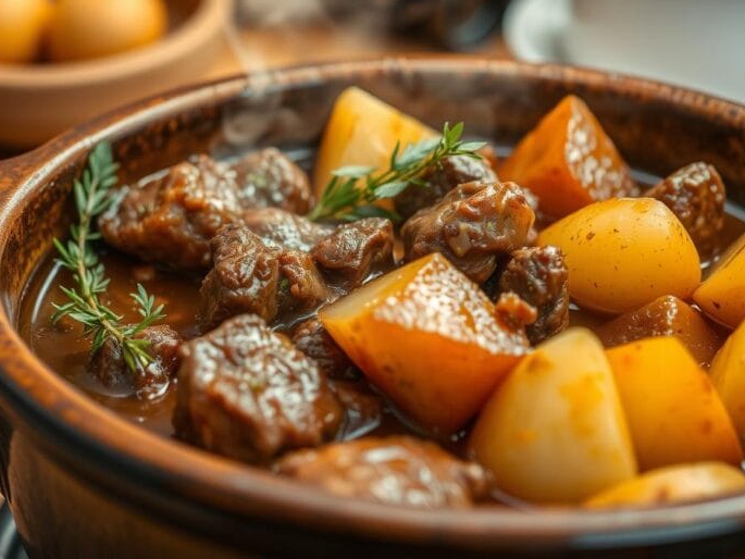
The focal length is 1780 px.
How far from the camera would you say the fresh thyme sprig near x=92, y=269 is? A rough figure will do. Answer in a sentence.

The image puts the fresh thyme sprig near x=92, y=269 at a depth of 54 cm.

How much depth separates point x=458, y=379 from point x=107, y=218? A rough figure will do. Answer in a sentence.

The range offset of point x=107, y=218 beyond point x=458, y=379 is 8 cm.

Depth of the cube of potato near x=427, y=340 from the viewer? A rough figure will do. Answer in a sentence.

Seen from the camera, the cube of potato near x=427, y=340 lies at a depth of 45 cm.

